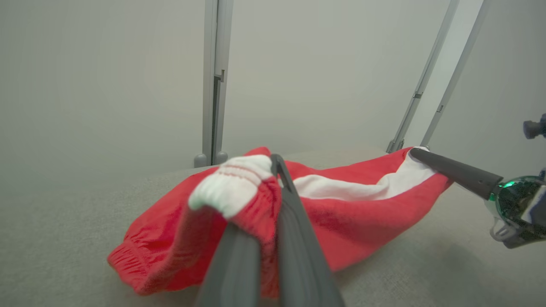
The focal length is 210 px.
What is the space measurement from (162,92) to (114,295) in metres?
0.462

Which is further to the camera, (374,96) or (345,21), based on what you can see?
(374,96)

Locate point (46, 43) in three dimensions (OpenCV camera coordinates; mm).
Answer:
(-442, -210, 377)

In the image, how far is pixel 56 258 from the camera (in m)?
0.192

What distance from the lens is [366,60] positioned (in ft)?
2.612

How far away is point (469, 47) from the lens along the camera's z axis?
0.855m

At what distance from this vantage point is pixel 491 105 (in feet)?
2.841

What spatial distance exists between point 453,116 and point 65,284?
1392 mm

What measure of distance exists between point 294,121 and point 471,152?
0.892 m

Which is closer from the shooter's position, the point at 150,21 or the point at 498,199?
the point at 498,199

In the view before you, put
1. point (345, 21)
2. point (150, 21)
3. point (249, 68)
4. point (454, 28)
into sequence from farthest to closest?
1. point (454, 28)
2. point (345, 21)
3. point (249, 68)
4. point (150, 21)

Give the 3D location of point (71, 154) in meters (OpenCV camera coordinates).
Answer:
(-0.477, 0.008, 0.477)

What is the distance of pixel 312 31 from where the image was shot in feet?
2.102

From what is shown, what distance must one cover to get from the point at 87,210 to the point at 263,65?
52.9cm

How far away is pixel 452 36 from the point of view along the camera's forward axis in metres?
0.889

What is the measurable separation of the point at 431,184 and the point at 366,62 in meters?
0.727

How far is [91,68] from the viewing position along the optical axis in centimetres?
43.1

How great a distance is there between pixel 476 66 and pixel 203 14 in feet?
3.752

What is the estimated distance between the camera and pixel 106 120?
486 millimetres

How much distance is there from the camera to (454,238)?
0.308 m

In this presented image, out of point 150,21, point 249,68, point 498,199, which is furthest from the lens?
point 249,68

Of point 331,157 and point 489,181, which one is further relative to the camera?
point 331,157

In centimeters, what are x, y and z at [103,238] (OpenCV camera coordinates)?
(-18.6, 9.6, 22.2)
